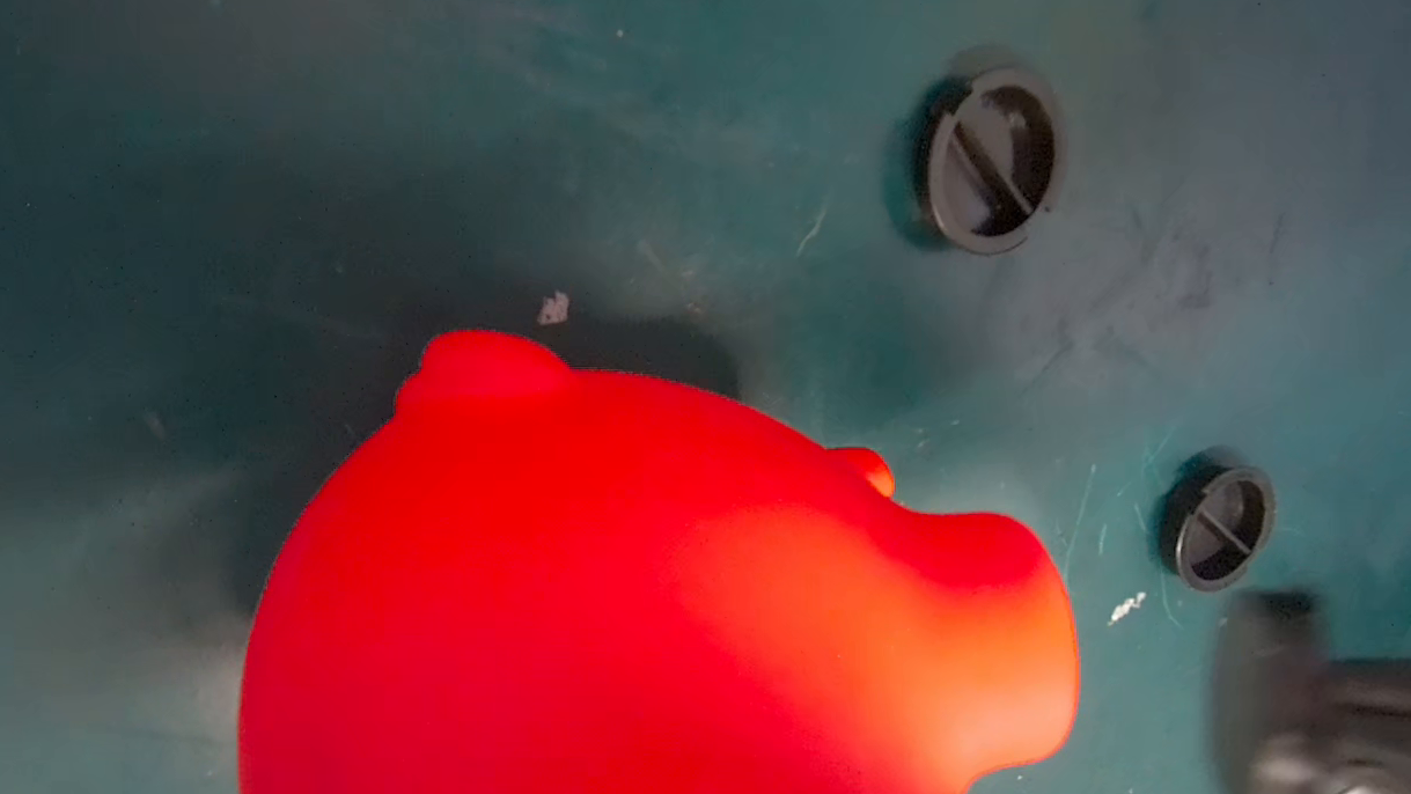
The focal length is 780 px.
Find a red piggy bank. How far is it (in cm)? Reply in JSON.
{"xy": [641, 689], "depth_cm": 8.2}
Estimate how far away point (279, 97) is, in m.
0.130
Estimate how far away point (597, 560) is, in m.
0.086
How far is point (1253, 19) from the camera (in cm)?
18.3
